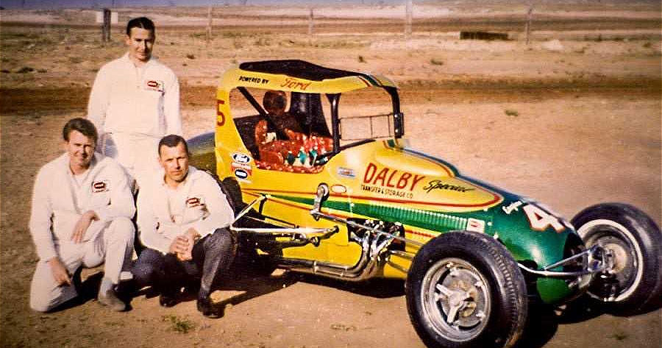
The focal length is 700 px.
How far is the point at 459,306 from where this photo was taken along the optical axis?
18.3 ft

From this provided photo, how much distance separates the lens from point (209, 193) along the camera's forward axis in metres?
6.52

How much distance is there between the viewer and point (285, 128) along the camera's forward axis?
25.1 ft

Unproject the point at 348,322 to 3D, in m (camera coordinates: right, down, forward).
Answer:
(0.16, 1.35, 6.40)

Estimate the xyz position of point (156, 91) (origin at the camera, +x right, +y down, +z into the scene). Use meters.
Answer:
(-1.80, -0.85, 7.23)

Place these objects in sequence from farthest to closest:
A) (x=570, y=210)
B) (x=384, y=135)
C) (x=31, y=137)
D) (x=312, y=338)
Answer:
(x=384, y=135), (x=31, y=137), (x=570, y=210), (x=312, y=338)

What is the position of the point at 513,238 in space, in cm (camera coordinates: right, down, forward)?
(153, 54, 588)

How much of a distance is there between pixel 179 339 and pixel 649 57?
32600mm

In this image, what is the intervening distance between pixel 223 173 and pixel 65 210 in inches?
66.7

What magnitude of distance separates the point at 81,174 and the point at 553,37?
43786mm

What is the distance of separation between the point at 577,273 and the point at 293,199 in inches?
106

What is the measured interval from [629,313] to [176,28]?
56046 mm

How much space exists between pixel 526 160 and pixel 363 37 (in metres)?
36.2

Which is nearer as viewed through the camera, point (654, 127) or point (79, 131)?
point (79, 131)

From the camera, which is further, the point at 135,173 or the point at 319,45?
the point at 319,45

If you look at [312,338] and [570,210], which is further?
[570,210]

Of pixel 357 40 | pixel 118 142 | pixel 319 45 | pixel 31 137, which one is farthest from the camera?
pixel 357 40

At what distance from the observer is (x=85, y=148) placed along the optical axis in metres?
6.46

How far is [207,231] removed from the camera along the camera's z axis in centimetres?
643

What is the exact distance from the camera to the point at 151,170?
6.81 meters

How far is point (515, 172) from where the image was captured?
474 inches

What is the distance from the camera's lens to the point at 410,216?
631 cm

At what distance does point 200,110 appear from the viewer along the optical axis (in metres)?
16.4
